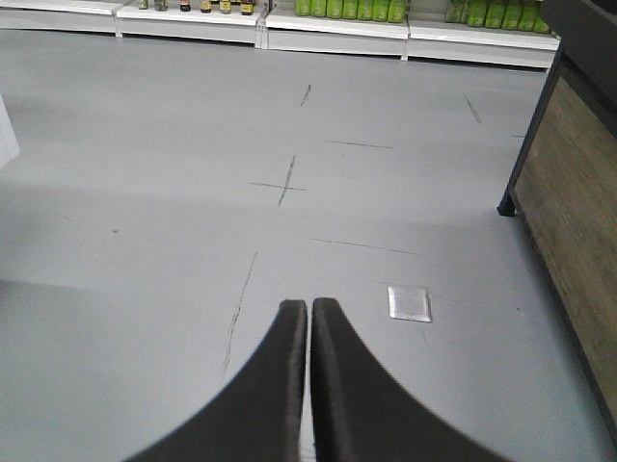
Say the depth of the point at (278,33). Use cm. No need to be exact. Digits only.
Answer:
308
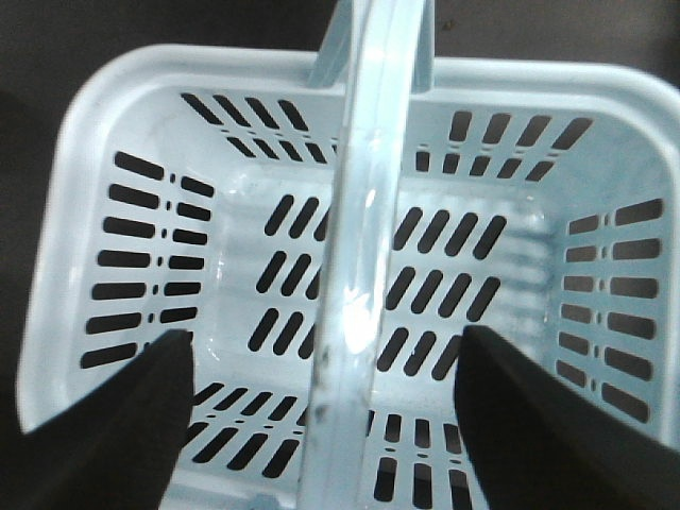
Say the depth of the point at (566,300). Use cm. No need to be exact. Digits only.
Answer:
31
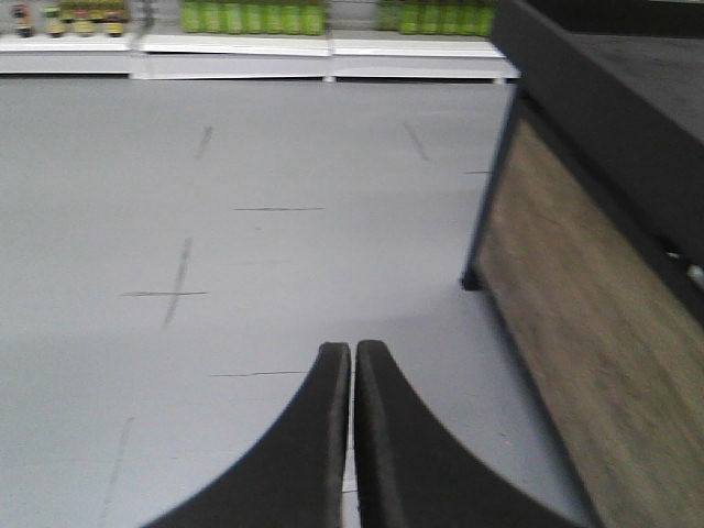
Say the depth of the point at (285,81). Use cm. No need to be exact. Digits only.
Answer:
278
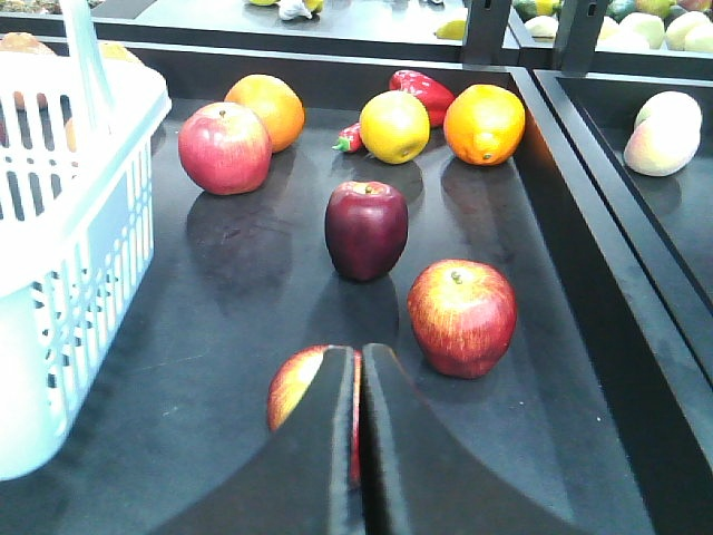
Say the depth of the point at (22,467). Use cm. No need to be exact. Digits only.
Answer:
31
